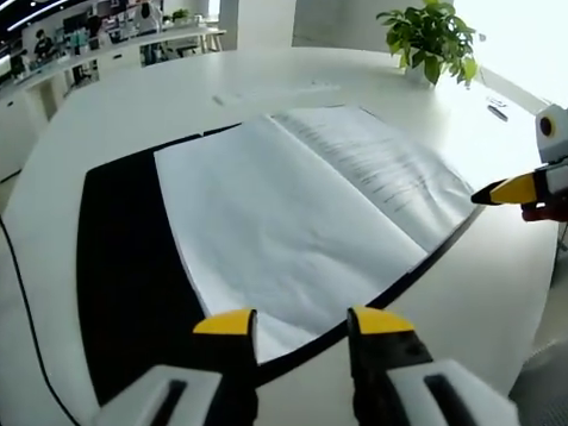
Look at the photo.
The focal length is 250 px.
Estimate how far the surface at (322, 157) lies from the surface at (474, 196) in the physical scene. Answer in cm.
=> 18.1 cm
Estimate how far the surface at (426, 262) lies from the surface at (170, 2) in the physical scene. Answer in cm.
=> 728.0 cm
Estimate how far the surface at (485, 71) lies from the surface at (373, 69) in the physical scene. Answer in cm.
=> 175.1 cm
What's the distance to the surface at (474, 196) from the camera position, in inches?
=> 7.6 in
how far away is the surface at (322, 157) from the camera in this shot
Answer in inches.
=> 11.6 in
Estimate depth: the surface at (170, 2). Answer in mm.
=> 4163 mm
